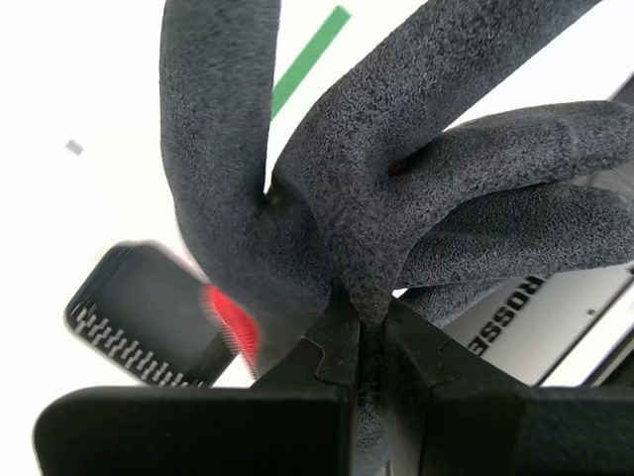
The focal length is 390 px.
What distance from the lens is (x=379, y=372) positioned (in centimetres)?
8.7

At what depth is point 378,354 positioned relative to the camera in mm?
87

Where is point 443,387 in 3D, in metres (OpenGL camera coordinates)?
(0.018, -0.022, -0.056)

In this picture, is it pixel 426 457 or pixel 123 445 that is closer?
pixel 123 445

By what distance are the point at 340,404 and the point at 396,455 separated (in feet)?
0.17

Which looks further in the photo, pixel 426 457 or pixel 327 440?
pixel 426 457

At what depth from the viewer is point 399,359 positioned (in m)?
0.07

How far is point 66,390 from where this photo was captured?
43.4 cm

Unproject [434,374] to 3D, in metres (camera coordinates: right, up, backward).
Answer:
(0.018, -0.021, -0.060)

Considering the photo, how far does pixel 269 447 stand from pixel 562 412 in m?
0.03

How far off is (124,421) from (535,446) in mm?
37

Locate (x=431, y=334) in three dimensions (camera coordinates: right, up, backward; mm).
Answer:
(22, -18, -74)

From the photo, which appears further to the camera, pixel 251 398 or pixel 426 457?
pixel 426 457

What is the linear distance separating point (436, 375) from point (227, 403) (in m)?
0.04

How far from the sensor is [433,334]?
0.07 meters

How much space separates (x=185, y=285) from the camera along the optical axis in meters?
0.42

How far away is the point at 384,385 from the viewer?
0.08 metres

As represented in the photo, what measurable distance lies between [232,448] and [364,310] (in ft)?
0.19

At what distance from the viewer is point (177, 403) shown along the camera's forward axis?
33 millimetres

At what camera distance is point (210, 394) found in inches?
1.34
